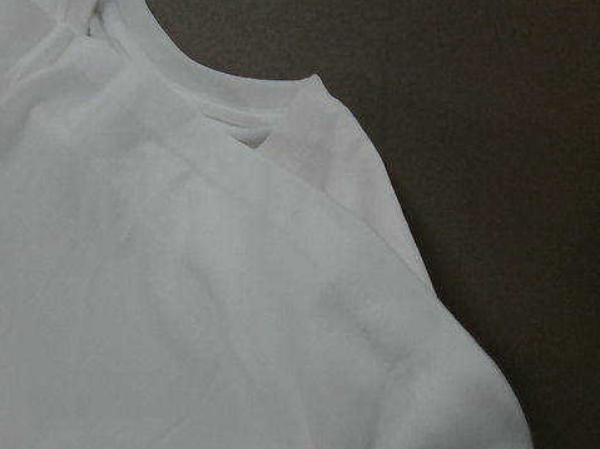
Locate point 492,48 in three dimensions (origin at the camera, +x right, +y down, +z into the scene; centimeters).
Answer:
(9.3, -8.5, 27.8)

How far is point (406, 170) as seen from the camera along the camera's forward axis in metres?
0.275

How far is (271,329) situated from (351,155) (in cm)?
9.1

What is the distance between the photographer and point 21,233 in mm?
308

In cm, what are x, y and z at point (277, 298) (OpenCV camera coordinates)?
(-0.9, 3.0, 23.1)

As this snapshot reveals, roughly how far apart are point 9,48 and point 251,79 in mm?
145

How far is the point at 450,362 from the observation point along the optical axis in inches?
7.53

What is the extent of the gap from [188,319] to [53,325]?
0.078m

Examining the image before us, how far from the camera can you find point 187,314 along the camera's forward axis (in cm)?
26.4

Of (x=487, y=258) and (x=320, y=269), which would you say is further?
(x=487, y=258)

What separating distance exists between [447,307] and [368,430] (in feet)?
0.283

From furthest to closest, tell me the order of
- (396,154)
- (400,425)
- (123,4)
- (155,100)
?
1. (123,4)
2. (155,100)
3. (396,154)
4. (400,425)

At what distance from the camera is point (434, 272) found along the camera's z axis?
260 mm

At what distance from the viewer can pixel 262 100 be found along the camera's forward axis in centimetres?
29.6

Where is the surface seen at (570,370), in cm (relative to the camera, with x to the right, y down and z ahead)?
(11.1, 6.0, 23.6)

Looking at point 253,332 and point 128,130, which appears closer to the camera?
point 253,332

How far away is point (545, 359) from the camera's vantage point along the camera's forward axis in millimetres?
239

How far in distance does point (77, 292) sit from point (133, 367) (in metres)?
0.050

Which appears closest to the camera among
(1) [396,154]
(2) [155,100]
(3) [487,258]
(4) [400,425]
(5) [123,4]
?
(4) [400,425]

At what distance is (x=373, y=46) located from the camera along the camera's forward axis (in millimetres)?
294

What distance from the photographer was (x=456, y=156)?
0.270m

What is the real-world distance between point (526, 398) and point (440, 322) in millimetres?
68

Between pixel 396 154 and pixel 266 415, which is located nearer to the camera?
pixel 266 415
